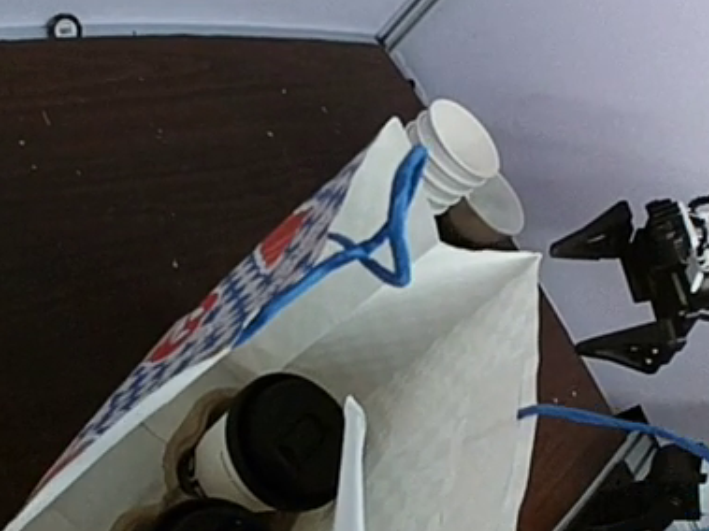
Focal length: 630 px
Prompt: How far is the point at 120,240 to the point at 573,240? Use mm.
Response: 390mm

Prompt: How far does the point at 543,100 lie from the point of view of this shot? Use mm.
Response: 877mm

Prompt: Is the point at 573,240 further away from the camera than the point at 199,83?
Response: no

